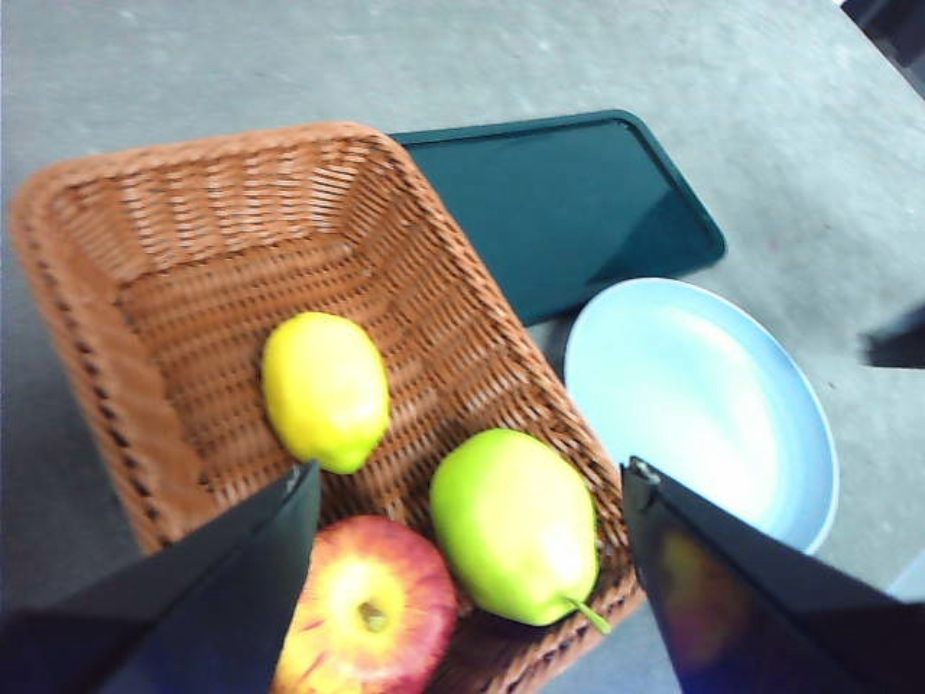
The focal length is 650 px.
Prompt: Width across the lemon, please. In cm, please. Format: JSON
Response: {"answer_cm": 5.5}

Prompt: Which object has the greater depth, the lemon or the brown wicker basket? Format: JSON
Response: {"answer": "brown wicker basket"}

